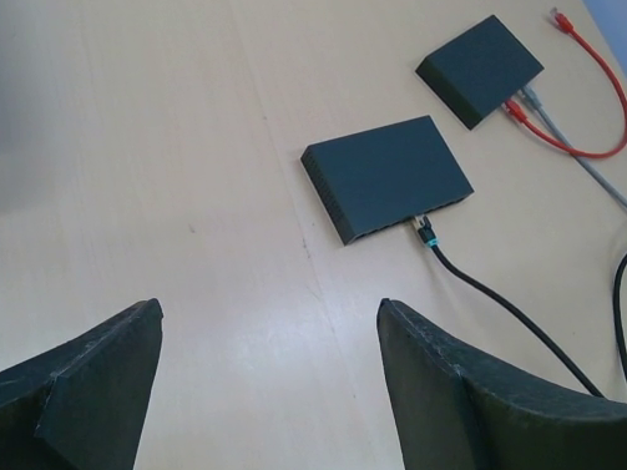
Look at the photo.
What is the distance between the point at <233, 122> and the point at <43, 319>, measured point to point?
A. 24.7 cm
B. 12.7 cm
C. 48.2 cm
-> A. 24.7 cm
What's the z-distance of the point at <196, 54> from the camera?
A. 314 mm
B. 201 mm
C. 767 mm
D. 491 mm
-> D. 491 mm
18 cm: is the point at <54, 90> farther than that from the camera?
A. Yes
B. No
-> A. Yes
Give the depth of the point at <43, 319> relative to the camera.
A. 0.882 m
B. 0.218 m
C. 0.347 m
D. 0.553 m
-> C. 0.347 m
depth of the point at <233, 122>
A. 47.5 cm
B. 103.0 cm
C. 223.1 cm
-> A. 47.5 cm
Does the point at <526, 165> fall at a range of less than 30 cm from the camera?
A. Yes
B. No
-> B. No
